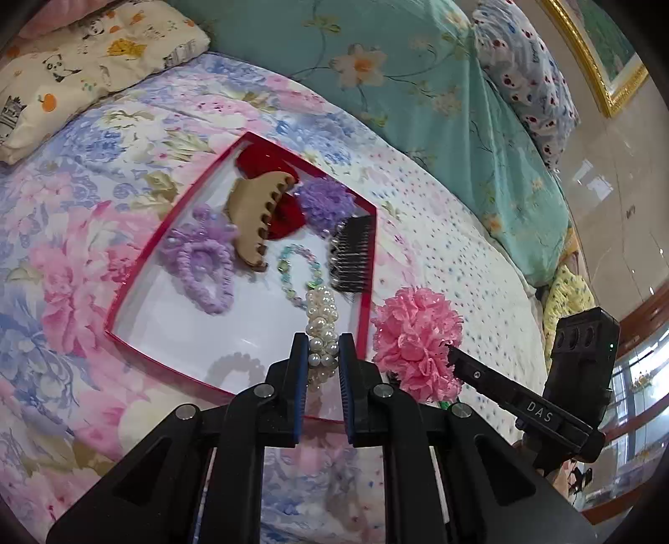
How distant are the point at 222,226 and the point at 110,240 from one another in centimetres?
10.7

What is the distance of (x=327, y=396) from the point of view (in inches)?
8.72

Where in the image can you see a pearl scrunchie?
(322, 322)

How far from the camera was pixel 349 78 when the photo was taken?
393mm

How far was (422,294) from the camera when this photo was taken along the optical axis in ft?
0.560

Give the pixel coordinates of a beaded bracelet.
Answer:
[299, 268]

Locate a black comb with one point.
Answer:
(351,255)

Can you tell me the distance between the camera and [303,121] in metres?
0.409

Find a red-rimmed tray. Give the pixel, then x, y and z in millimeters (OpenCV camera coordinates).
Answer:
(134, 276), at (-142, 2, 159)

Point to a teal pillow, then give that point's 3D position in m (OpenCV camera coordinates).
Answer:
[397,80], at (0.148, -0.377, 0.382)

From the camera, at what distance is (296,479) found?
16.8 centimetres

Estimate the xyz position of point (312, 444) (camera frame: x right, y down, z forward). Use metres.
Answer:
(-0.008, 0.149, 0.191)

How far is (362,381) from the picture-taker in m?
0.087

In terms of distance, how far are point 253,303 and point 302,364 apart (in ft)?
0.468

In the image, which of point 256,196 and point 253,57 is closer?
point 256,196

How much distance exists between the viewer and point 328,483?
179 millimetres

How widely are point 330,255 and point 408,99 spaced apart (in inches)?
15.21

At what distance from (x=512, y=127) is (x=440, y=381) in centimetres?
68.3

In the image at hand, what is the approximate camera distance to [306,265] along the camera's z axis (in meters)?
0.280

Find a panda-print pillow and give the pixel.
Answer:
[84,63]

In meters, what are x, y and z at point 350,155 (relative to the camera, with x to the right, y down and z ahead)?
(0.053, -0.220, 0.443)

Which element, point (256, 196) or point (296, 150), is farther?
point (296, 150)

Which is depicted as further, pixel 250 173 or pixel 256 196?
pixel 250 173
